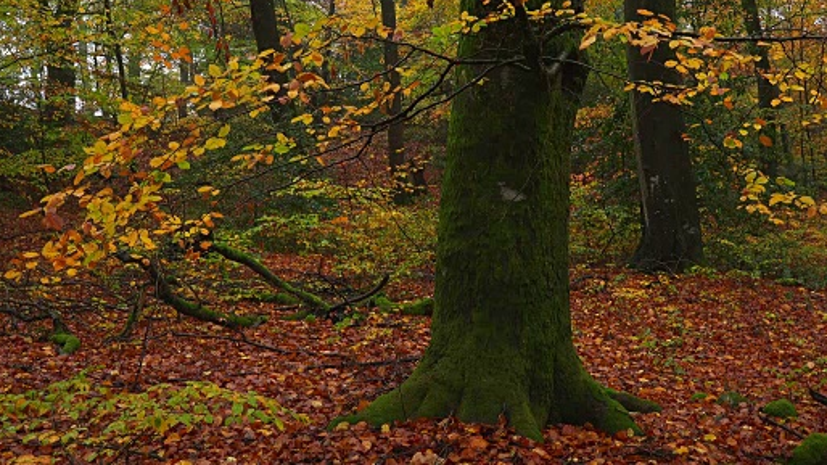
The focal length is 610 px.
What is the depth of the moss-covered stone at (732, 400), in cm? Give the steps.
Edges: (717, 397), (747, 402)
Actual span ≈ 26.4 cm
Span in pixels = √((747 − 717)² + (402 − 397)²) = 30 px
Depth = focal length × actual span / span in pixels = 610 × 26.4 / 30 = 536.8 cm
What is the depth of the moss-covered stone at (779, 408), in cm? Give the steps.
Edges: (762, 411), (794, 404)
Actual span ≈ 26.8 cm
Span in pixels = √((794 − 762)² + (411 − 404)²) = 33 px
Depth = focal length × actual span / span in pixels = 610 × 26.8 / 33 = 495.4 cm
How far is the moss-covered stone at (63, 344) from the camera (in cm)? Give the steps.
Edges: (50, 340), (81, 340)
Actual span ≈ 32.0 cm
Span in pixels = 81 − 50 = 31 px
Depth = focal length × actual span / span in pixels = 610 × 32.0 / 31 = 629.7 cm
